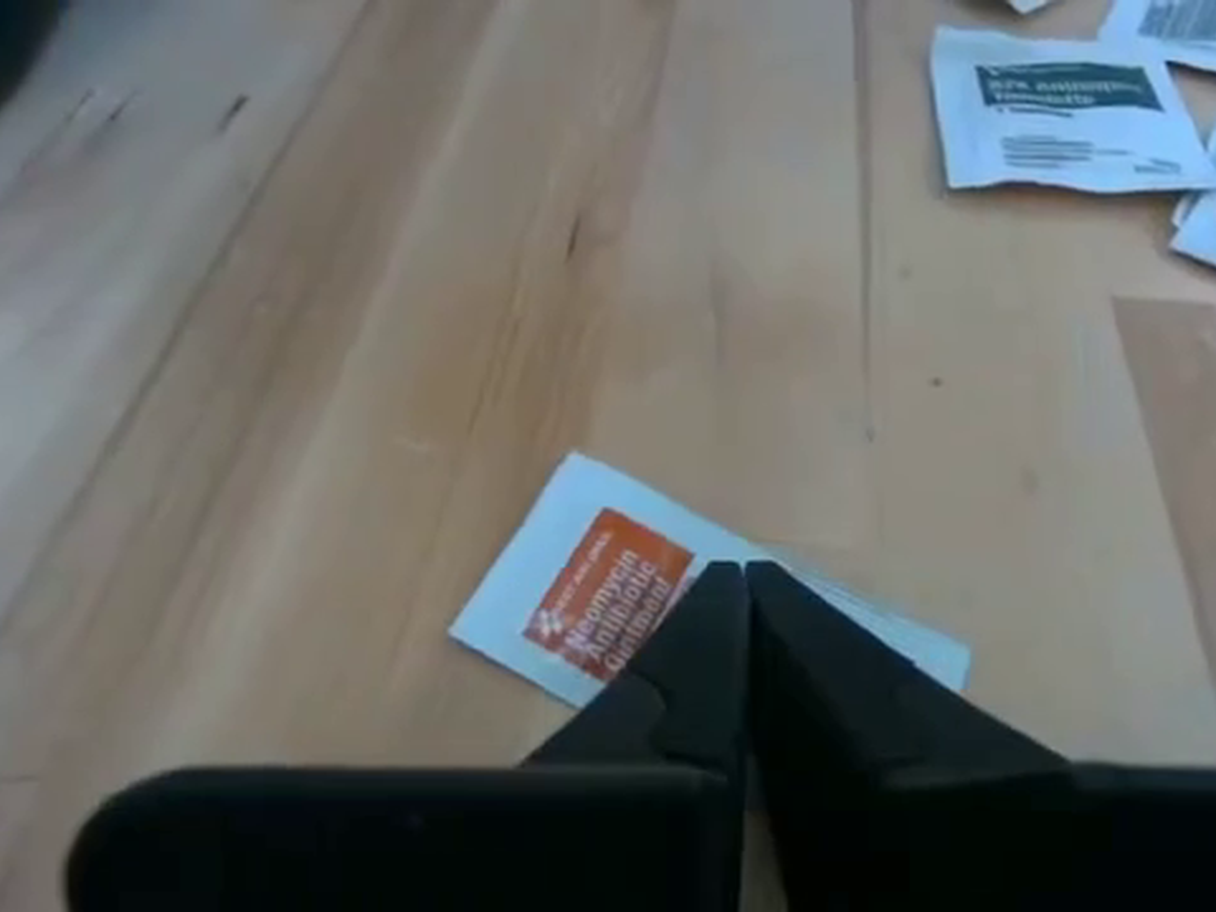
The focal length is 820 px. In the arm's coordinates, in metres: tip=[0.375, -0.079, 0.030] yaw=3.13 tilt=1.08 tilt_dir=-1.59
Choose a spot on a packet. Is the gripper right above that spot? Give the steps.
Packet: at (606, 589)
Spot straight below the gripper: (748, 606)
Offset right in the image: about -0.018 m
Offset up in the image: about -0.005 m (measured in the arm's xy plane; from this camera angle, the point appears above the landing spot)
Image right, in the arm's axes = (cos(yaw), sin(yaw)) = (cos(3.13), sin(3.13)) = (-1.000, 0.012)
Image up, in the arm's axes = (-sin(yaw), cos(yaw)) = (-0.012, -1.000)
Move = offset right * image right + offset up * image up = -0.018 * (-1.000, 0.012) + (-0.005) * (-0.012, -1.000) = (0.018, 0.005) m
Target = tip + move = (0.375, -0.079) + (0.018, 0.005) = (0.393, -0.074) m
Distance to move = sqrt(0.018^2 + 0.005^2) = 0.019 m
Lined up (within 0.02 m)? 0.019 < 0.02, so yes
